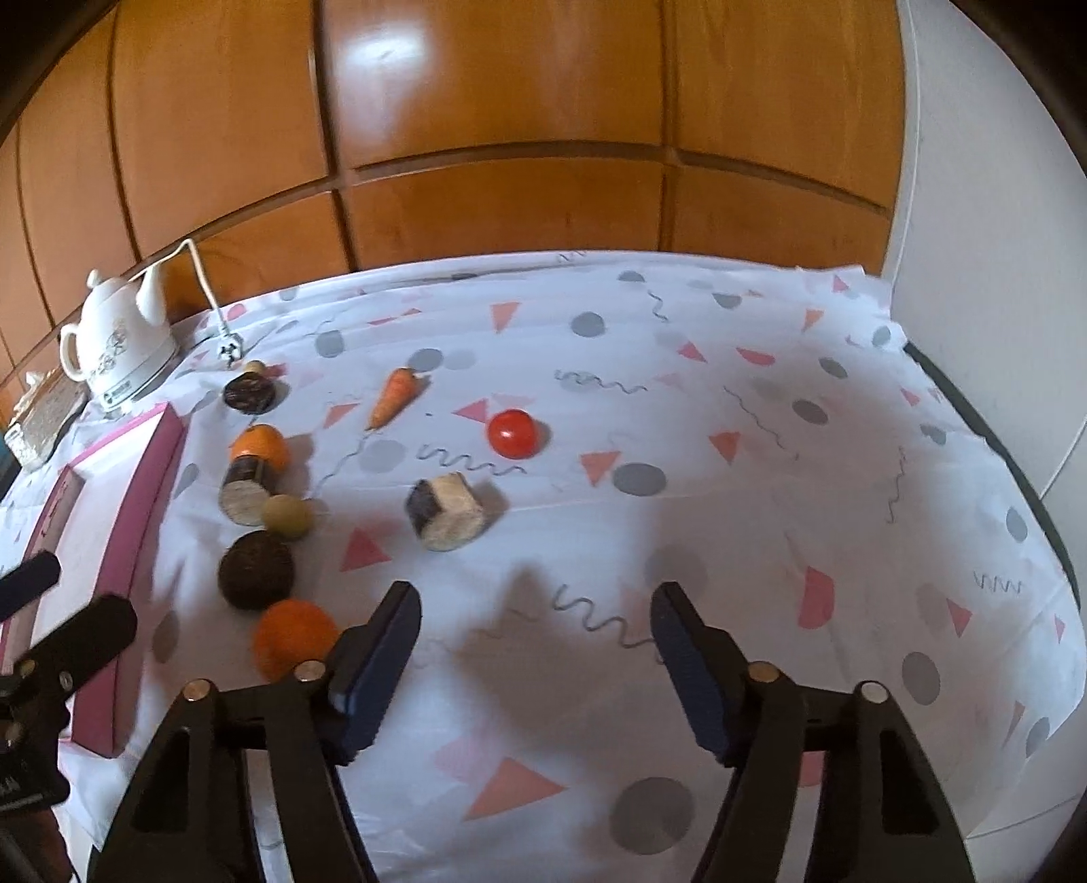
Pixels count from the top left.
If a ripple spread out evenly in all directions from the camera, which object would it pass second, the carrot or the dark round fruit @ (257, 570)?

the carrot

Would the carrot lead if the carrot and the cut dark cylinder @ (246, 485) got reeled in toward the camera together?

no

If a robot used the small yellow fruit @ (289, 515)'s position as its estimate of where the red tomato @ (511, 433) is, which way would that estimate be off in the image, right or left?

left

Which way, left or right in the camera view, would the red tomato @ (511, 433) need to slide to close the horizontal gap with the cut dark cylinder @ (246, 485)?

left

